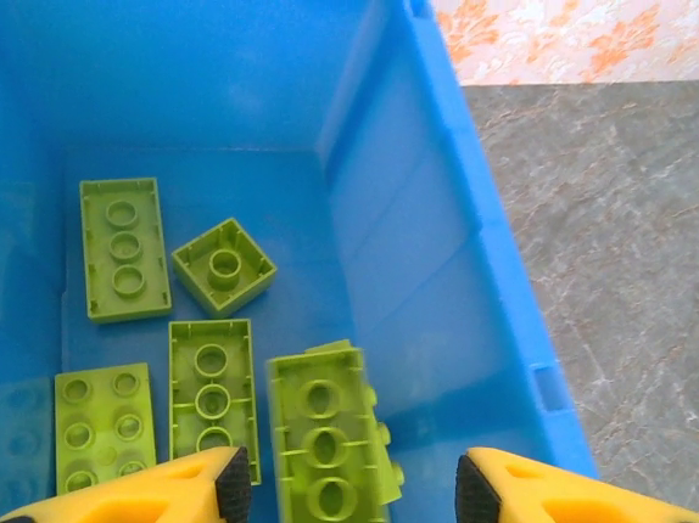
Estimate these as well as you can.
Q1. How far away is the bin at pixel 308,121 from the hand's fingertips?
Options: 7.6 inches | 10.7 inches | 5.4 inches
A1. 7.6 inches

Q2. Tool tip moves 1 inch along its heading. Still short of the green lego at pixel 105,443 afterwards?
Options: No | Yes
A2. Yes

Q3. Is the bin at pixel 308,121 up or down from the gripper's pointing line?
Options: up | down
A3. up

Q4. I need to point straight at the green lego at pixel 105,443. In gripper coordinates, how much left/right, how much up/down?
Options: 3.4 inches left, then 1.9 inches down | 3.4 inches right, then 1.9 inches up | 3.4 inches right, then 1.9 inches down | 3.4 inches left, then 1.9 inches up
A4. 3.4 inches left, then 1.9 inches down

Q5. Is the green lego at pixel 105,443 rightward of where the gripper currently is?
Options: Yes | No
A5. No

